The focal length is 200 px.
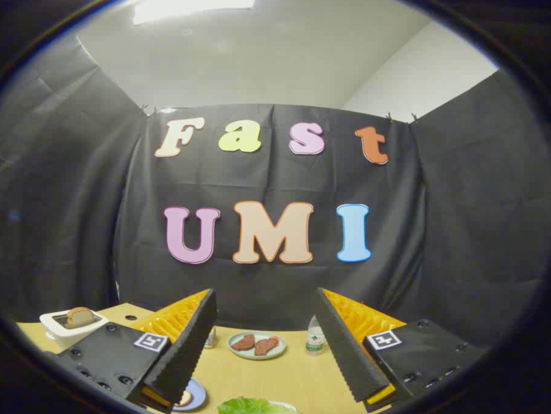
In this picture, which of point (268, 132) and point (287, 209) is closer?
point (287, 209)

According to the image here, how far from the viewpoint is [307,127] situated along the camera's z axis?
1.040 metres

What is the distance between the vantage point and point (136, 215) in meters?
0.905

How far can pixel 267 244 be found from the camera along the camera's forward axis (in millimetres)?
864

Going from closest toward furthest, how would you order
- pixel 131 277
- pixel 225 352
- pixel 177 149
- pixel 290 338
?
pixel 225 352 → pixel 290 338 → pixel 131 277 → pixel 177 149

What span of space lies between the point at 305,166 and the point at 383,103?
1.308 metres

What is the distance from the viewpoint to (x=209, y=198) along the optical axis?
927 millimetres

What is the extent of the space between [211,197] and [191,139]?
1.432 feet

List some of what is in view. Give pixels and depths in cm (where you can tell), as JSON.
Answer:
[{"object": "pale plate", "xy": [257, 353], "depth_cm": 48.1}, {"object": "square black-and-white marker tag", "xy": [148, 341]}, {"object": "small blue-rimmed plate", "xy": [201, 394]}, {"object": "white toaster", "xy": [72, 335]}, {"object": "light wooden table", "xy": [296, 378]}, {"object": "white tray", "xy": [290, 408]}]

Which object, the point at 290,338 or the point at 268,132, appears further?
the point at 268,132

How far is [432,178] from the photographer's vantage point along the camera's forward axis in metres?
0.877

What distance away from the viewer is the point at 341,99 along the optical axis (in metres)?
2.029

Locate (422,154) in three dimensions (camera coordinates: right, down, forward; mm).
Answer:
(921, -386, 959)

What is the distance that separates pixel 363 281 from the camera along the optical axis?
810 mm

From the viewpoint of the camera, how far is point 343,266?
846 millimetres

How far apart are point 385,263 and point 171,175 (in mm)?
1207

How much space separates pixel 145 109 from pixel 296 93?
1.586 meters

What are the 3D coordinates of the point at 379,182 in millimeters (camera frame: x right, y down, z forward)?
(553, -157, 956)
